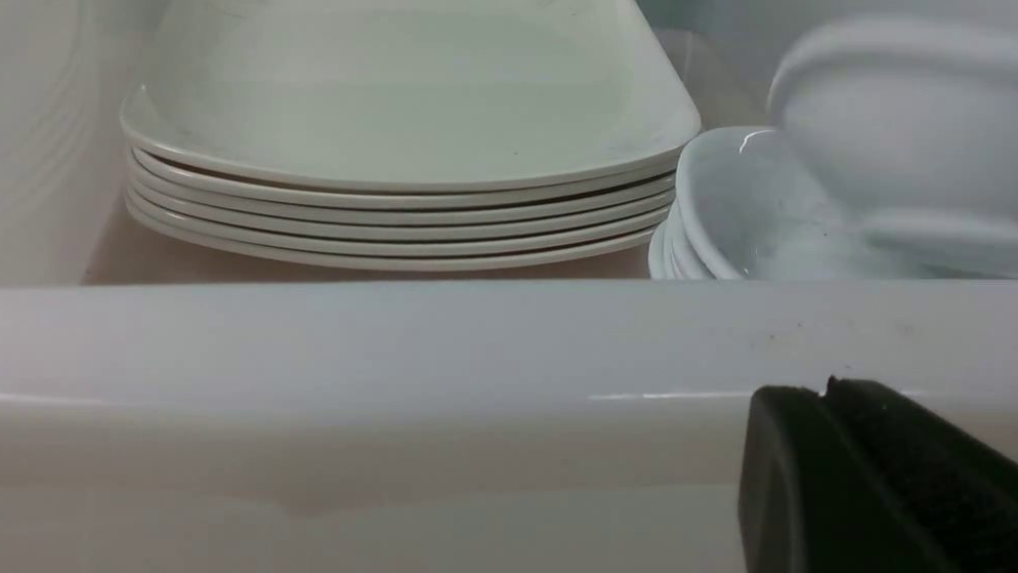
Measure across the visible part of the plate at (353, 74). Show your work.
True size ≈ 23.8 cm
Opposite edges: (143, 64), (680, 80)
Apparent size = sqrt((680 - 143)^2 + (80 - 64)^2) = 537 px
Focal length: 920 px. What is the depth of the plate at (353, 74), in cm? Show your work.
Depth = focal length * true size / apparent size = 920 * 23.8 / 537 = 40.8 cm
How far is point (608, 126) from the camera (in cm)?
41.3
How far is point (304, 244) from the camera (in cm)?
34.7
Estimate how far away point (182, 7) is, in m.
0.46
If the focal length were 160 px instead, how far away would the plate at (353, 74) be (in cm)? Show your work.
Depth = focal length * true size / apparent size = 160 * 23.8 / 537 = 7.1 cm
